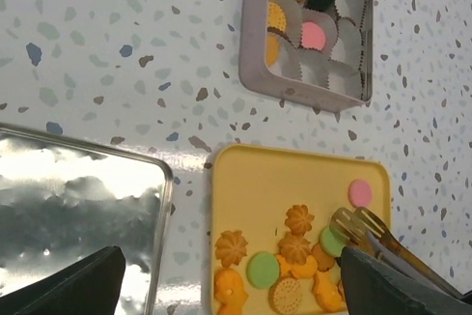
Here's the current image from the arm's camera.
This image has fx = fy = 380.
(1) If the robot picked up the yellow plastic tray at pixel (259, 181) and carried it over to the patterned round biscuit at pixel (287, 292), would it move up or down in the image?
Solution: down
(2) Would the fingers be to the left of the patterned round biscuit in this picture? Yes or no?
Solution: yes
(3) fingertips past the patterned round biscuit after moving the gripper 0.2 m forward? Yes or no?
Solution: yes
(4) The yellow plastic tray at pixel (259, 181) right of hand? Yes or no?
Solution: yes
